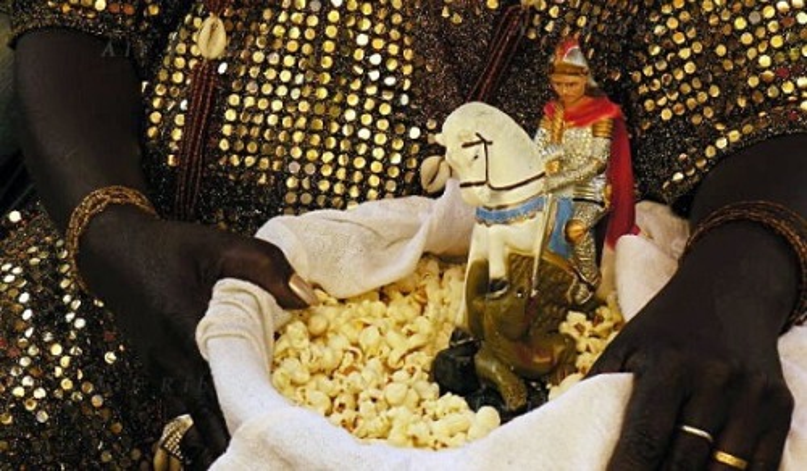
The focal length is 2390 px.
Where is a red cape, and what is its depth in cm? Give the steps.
Location: (615, 162)
Edge pixels: (591, 99), (631, 233)
Span in pixels = √((631 - 591)² + (233 - 99)²) = 140 px
Actual span ≈ 8.3 cm
Depth = focal length × actual span / span in pixels = 2390 × 8.3 / 140 = 141.7 cm
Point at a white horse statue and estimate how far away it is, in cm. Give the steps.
Location: (497, 184)
Edge pixels: (476, 102), (505, 286)
Span in pixels = √((505 - 476)² + (286 - 102)²) = 186 px
Actual span ≈ 10.4 cm
Depth = focal length × actual span / span in pixels = 2390 × 10.4 / 186 = 133.6 cm
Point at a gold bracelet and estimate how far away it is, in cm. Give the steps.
Location: (96, 210)
Edge pixels: (68, 260), (126, 187)
Span in pixels = √((126 - 68)² + (260 - 187)²) = 93 px
Actual span ≈ 5.9 cm
Depth = focal length × actual span / span in pixels = 2390 × 5.9 / 93 = 151.6 cm
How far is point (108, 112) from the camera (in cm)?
157.9
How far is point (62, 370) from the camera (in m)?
1.54
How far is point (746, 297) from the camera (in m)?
1.33
